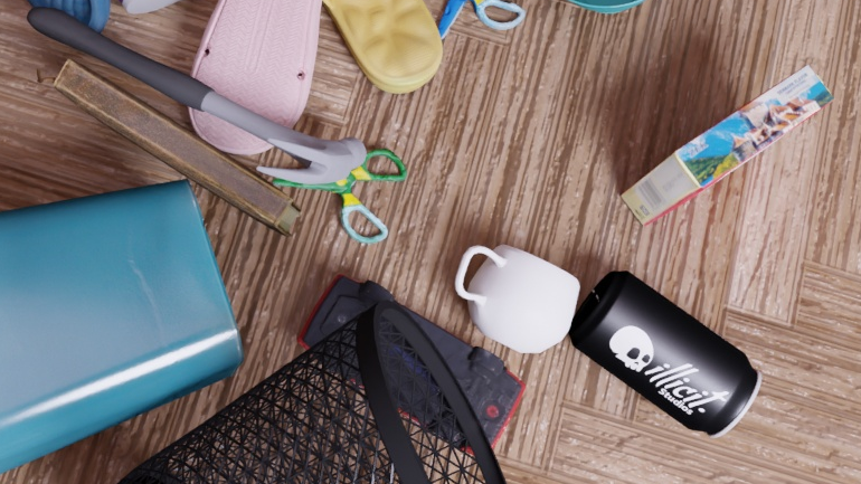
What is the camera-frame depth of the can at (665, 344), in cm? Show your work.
Edge pixels: (584, 298), (746, 412)
True size across the line of sight ≈ 16.8 cm
Apparent size = √((746 - 584)² + (412 - 298)²) = 198 px
Focal length ≈ 1030 px
Depth = focal length · true size / apparent size = 1030 · 16.8 / 198 = 87.4 cm
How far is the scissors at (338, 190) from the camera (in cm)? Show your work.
Edge pixels: (273, 179), (405, 179)
True size across the line of sight ≈ 11.8 cm
Apparent size = 405 - 273 = 132 px
Depth = focal length · true size / apparent size = 1030 · 11.8 / 132 = 92.1 cm
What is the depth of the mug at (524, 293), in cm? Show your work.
Edge pixels: (456, 271), (571, 324)
True size across the line of sight ≈ 10.6 cm
Apparent size = √((571 - 456)² + (324 - 271)²) = 127 px
Depth = focal length · true size / apparent size = 1030 · 10.6 / 127 = 86.0 cm
